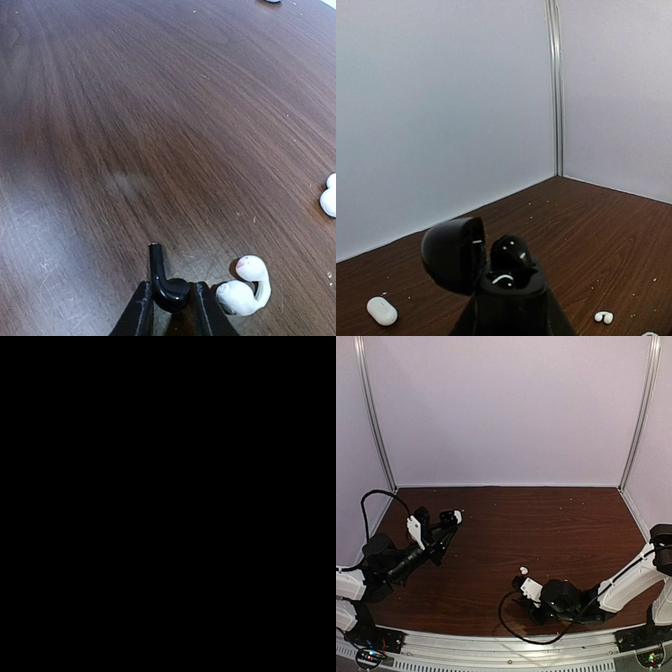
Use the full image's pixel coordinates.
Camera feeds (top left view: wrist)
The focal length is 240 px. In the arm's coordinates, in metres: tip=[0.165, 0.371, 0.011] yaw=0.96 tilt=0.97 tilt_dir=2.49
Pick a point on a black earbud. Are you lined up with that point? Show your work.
Black earbud: pixel (168, 285)
Going straight down, the gripper lands at: (173, 293)
Offset right in the picture ≈ -0.003 m
Offset up in the picture ≈ 0.004 m
Picture right, in the arm's axes = (cos(yaw), sin(yaw)) = (cos(0.96), sin(0.96)) = (0.574, 0.819)
Picture up, in the arm's axes = (-sin(yaw), cos(yaw)) = (-0.819, 0.574)
Move = offset right × picture right + offset up × picture up = -0.003 × (0.574, 0.819) + 0.004 × (-0.819, 0.574) = (-0.005, 0.000) m
Target = tip + move = (0.165, 0.371) + (-0.005, 0.000) = (0.160, 0.371) m
Length of the move = √((-0.005)² + 0.000²) = 0.005 m
Lined up (within 0.02 m)? 0.005 < 0.02, so yes
